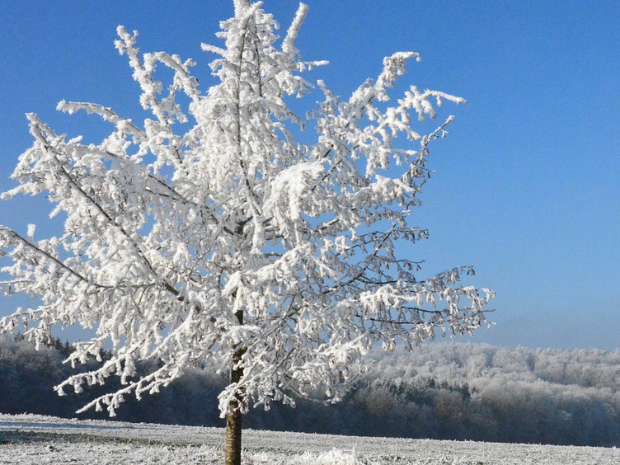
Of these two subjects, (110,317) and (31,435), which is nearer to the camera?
(110,317)

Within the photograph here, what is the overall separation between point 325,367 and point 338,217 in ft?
4.57

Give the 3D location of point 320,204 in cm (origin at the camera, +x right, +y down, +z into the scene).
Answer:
(10, -26, 613)

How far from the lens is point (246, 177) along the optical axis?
6.60 m

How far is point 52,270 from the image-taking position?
637 cm

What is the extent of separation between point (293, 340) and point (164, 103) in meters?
2.97

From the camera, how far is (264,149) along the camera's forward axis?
655cm

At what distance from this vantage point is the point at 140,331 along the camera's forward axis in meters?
6.71

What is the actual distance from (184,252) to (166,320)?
26.0 inches

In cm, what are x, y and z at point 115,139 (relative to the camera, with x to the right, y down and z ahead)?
(-197, -95, 720)

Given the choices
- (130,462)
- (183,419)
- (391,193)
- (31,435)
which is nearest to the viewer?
(391,193)

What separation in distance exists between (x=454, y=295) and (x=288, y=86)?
2702mm

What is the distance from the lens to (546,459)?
21.8 m

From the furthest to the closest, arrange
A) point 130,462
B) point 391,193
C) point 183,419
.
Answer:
point 183,419, point 130,462, point 391,193

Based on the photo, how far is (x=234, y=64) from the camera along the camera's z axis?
628 centimetres

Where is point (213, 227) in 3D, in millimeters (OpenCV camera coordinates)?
(-890, -42, 6406)

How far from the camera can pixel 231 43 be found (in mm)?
6415

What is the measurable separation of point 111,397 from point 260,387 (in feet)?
7.38

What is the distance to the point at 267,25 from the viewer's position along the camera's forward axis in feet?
21.6

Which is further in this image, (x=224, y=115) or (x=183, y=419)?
(x=183, y=419)

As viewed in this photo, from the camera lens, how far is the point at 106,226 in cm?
618

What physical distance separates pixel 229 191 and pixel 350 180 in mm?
1314
